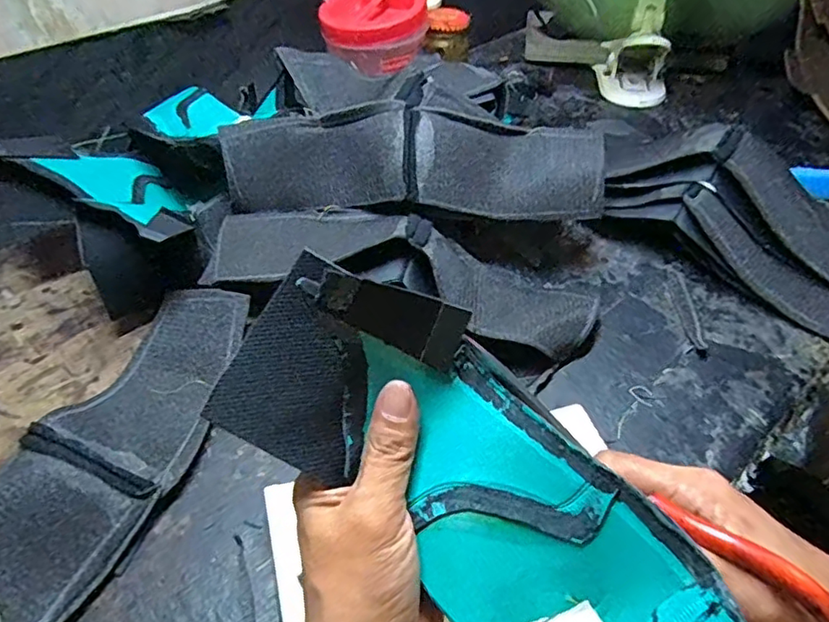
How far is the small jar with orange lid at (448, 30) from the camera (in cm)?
69.2
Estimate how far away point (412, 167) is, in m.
0.45
